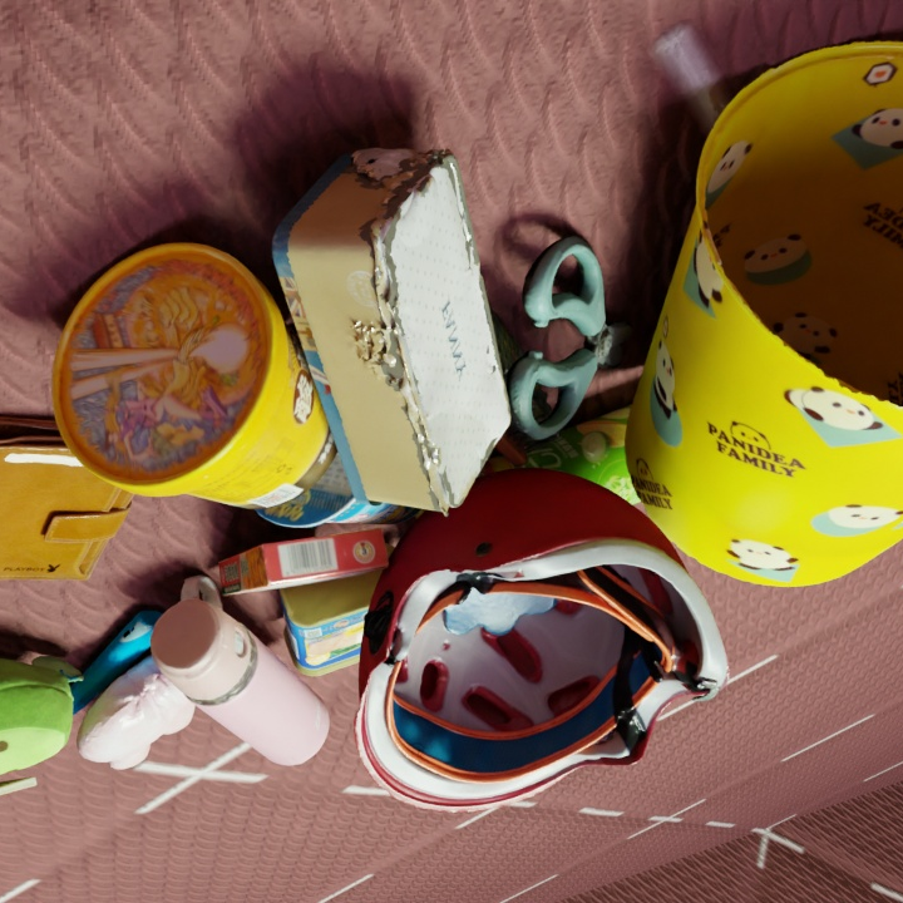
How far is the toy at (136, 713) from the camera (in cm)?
90.5
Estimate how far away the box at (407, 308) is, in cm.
55.9
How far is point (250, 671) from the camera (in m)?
0.827
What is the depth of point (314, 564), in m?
0.741
